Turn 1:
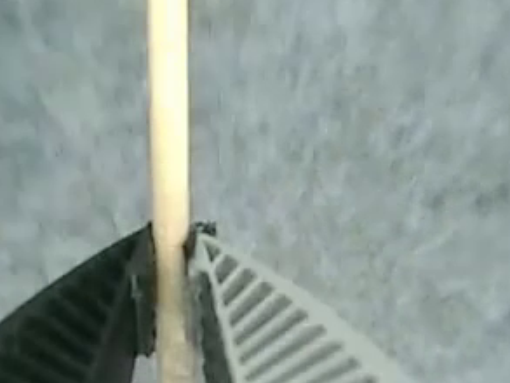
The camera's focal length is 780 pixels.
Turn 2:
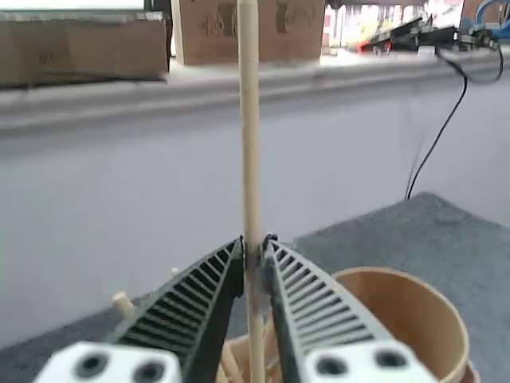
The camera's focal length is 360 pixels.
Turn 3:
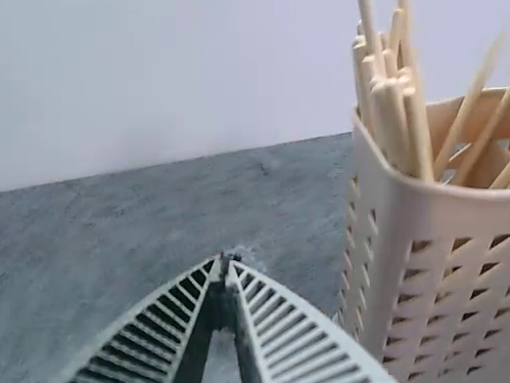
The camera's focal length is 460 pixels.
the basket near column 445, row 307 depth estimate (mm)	210
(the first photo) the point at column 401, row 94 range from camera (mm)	196
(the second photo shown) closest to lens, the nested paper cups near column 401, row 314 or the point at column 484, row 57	nested paper cups near column 401, row 314
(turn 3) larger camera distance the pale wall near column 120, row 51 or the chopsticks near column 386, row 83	pale wall
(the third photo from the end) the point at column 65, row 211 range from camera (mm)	203
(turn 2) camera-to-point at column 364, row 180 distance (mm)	603
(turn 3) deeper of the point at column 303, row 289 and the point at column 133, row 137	point at column 133, row 137
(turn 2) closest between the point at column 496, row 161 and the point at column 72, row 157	point at column 72, row 157
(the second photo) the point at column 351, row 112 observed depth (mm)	529
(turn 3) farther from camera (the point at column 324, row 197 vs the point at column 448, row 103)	point at column 324, row 197
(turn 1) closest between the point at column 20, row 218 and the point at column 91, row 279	point at column 91, row 279
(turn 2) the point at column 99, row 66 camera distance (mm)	311
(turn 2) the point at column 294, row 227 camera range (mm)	558
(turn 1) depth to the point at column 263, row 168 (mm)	200
